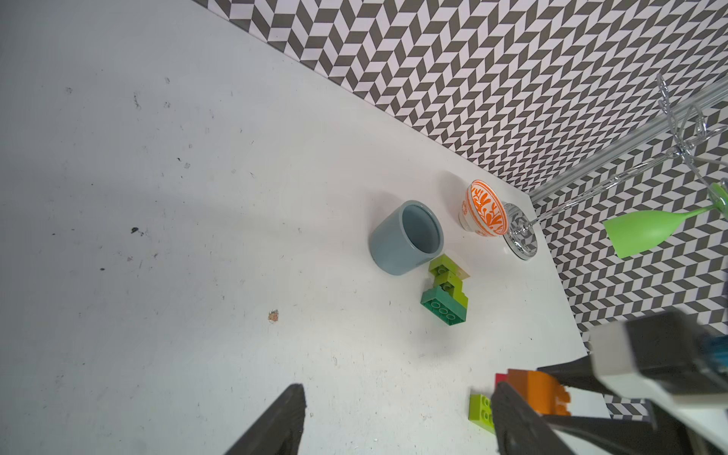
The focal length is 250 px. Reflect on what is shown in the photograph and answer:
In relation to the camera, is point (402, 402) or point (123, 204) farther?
point (402, 402)

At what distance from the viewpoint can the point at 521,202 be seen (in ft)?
2.616

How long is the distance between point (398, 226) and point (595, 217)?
74.6 cm

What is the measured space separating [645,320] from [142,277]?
0.349m

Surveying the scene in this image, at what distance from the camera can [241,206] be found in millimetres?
274

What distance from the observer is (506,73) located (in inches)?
19.67

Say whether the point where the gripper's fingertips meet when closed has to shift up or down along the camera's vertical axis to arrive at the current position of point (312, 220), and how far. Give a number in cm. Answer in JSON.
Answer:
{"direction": "up", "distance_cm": 7.9}

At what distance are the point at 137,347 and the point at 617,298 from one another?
0.952m

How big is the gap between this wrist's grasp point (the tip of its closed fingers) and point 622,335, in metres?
0.144

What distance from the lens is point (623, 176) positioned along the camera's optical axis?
20.20 inches

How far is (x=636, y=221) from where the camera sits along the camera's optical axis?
50.4cm

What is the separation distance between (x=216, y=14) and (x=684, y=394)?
0.597 m

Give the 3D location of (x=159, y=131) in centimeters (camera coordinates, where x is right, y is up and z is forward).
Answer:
(-22.8, 10.7, 25.4)

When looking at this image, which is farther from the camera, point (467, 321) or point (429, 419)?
point (467, 321)

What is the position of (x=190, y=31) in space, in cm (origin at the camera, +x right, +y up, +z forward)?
(-24.8, 25.3, 32.1)

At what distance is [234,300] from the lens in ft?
0.779

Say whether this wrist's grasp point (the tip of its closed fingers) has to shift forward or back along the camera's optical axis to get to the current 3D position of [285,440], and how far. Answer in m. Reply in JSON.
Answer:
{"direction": "back", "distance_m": 0.021}

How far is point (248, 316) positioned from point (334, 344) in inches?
3.59

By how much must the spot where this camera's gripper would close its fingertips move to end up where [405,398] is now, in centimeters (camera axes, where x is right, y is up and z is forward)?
(2.3, -12.3, 21.0)

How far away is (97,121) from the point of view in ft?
0.745

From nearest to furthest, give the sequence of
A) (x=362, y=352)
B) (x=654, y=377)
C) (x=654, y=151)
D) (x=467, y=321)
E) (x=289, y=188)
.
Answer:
(x=654, y=377) < (x=362, y=352) < (x=289, y=188) < (x=467, y=321) < (x=654, y=151)

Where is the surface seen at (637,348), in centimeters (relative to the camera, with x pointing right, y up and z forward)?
(13.6, -5.2, 13.7)

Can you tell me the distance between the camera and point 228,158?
0.939ft

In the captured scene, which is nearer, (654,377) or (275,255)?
(654,377)

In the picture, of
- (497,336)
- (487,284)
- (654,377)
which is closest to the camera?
(654,377)

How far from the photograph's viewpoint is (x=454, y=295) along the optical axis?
0.379 metres

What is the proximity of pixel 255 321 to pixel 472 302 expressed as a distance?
35.0cm
